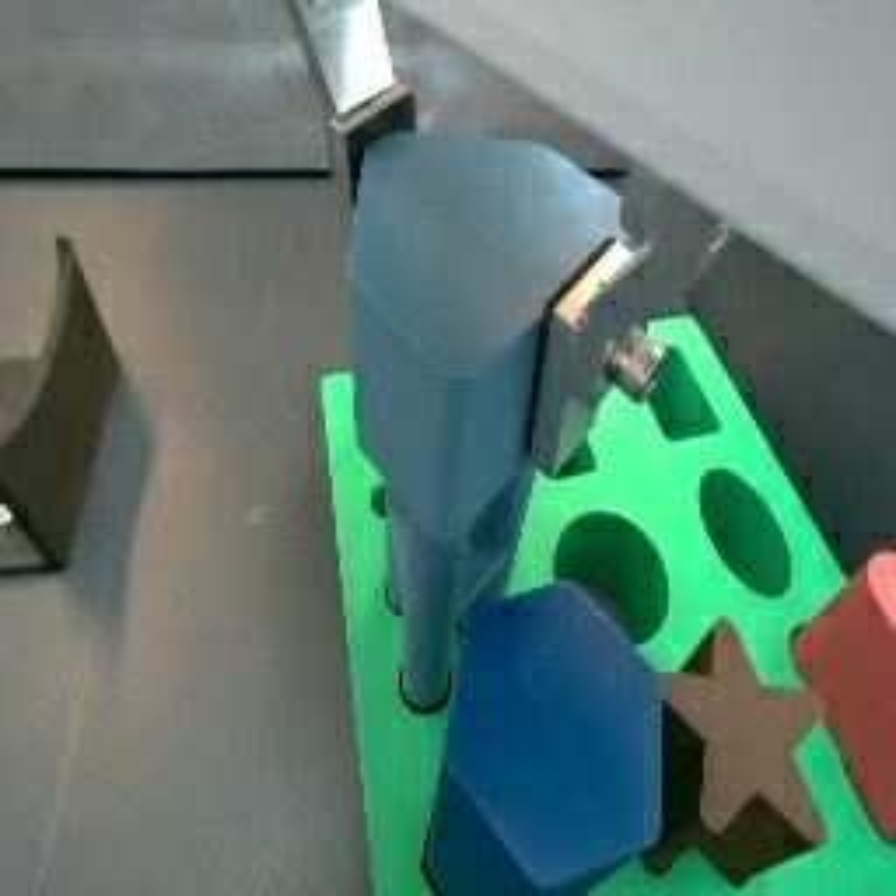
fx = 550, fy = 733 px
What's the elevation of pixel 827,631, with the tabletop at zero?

about 2.9 inches

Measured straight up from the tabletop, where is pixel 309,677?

about 0.0 inches

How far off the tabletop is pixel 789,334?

about 2.1 inches

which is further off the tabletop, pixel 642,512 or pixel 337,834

pixel 642,512

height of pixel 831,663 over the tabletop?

about 2.7 inches

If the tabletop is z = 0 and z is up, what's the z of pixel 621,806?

about 5.9 inches

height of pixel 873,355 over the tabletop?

about 3.2 inches

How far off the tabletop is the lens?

about 10.5 inches

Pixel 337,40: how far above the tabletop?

about 8.3 inches

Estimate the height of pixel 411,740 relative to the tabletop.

about 2.0 inches

